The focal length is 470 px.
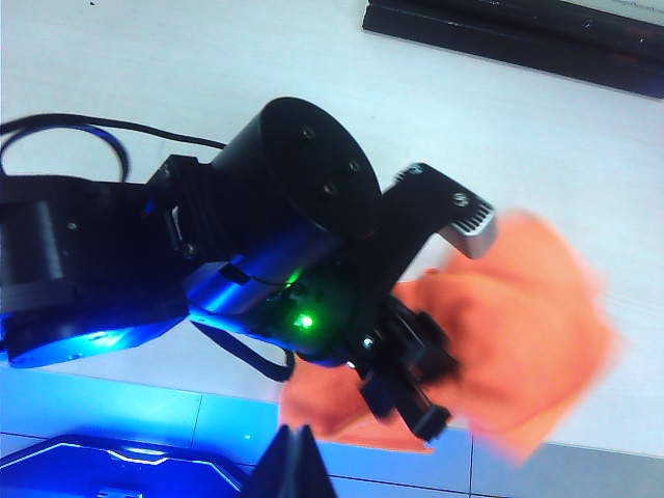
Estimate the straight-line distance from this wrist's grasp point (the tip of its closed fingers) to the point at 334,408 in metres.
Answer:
0.234

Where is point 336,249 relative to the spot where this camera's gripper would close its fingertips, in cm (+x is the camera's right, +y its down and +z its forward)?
(0.8, -3.6, 7.9)

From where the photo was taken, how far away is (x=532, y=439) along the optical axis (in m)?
0.330

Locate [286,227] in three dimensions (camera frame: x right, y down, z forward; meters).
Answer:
(-0.018, -0.007, 0.162)

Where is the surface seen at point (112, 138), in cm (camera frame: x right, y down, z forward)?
(-17.2, -8.3, 36.3)

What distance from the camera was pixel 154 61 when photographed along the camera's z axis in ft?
1.263

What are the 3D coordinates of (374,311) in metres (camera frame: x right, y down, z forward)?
(0.018, 0.033, 0.239)

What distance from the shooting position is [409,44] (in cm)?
42.5

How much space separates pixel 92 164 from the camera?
1.165ft

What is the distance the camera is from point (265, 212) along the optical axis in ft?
0.532

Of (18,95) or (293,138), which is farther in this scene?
(18,95)

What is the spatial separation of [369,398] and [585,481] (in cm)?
107.2

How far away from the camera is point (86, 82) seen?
14.65 inches

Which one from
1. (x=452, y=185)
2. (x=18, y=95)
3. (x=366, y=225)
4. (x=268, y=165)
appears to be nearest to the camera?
(x=268, y=165)

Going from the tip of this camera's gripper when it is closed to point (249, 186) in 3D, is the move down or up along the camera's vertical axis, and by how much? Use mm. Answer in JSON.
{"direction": "up", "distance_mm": 58}

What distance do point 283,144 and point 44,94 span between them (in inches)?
11.73

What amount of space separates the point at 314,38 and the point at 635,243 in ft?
1.067

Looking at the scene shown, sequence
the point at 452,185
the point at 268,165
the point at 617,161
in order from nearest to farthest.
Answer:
the point at 268,165, the point at 452,185, the point at 617,161

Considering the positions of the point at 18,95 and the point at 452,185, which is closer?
the point at 452,185

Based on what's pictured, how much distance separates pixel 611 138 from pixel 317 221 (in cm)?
37.8

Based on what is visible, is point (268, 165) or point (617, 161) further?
point (617, 161)

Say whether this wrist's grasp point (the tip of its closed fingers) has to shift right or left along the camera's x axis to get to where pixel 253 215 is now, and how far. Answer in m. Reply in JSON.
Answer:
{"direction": "left", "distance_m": 0.021}

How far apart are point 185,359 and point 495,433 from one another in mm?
218

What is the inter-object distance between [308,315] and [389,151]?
208 millimetres

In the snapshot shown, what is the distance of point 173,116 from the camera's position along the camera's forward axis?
14.74 inches

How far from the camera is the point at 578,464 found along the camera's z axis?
1.076 meters

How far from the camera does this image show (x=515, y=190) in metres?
0.399
